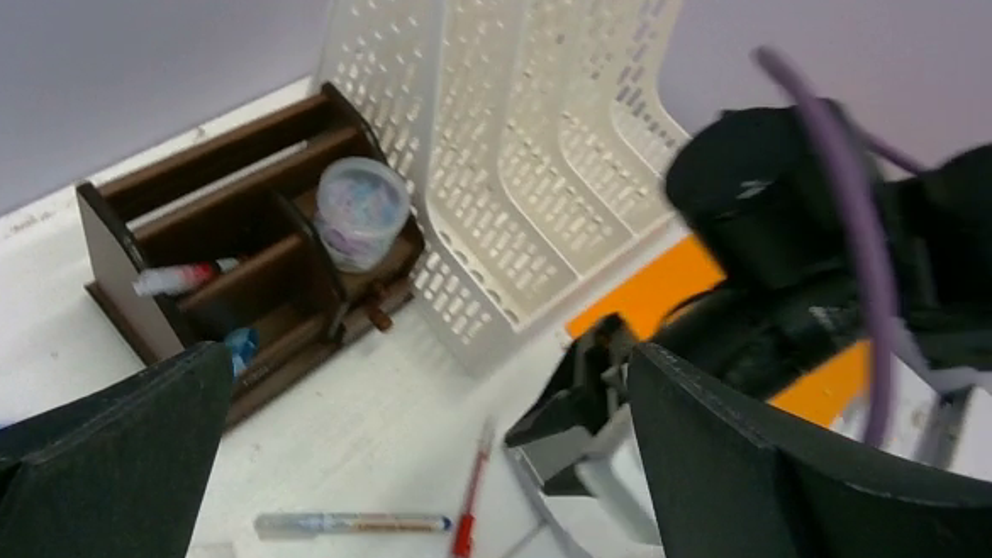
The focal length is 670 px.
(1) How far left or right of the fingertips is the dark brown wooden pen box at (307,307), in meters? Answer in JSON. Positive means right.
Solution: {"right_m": -0.100}
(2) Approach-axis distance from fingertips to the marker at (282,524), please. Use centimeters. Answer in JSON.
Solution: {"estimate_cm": 7.2}
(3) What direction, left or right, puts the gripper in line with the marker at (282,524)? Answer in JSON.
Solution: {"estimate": "left"}
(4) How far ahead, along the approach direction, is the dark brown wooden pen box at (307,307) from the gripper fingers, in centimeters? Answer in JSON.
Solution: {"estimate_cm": 20.8}
